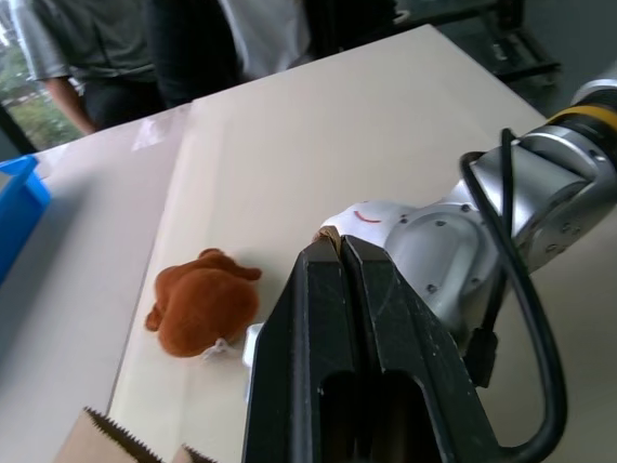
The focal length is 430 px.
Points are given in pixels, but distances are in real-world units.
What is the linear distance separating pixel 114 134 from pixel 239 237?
1.447 feet

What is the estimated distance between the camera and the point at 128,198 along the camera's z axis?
0.49 m

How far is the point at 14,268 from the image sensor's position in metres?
0.45

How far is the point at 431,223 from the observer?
0.653 feet

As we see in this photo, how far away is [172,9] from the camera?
807mm

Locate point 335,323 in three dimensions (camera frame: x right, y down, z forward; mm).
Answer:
(4, 14, 65)

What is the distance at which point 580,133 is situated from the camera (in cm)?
20.6

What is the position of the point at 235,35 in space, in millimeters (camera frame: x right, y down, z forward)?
(-146, -387, 844)

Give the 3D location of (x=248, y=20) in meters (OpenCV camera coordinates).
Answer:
(-0.119, -0.415, 0.841)

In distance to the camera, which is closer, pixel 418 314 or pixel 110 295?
pixel 418 314

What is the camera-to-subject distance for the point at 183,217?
430 mm

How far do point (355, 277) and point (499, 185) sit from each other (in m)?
0.14

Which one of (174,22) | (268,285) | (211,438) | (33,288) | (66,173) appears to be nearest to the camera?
(211,438)

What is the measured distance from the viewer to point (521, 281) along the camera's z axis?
14.9 cm

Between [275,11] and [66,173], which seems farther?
[275,11]

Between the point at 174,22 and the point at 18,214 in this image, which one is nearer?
the point at 18,214

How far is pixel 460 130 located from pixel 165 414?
333 millimetres

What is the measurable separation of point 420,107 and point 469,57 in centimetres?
11.8

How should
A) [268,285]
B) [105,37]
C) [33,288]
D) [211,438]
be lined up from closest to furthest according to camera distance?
1. [211,438]
2. [268,285]
3. [33,288]
4. [105,37]

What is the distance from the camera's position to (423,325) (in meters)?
0.07

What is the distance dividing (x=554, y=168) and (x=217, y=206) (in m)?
0.31

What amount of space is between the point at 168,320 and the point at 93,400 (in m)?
0.08

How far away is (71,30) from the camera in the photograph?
1105 mm
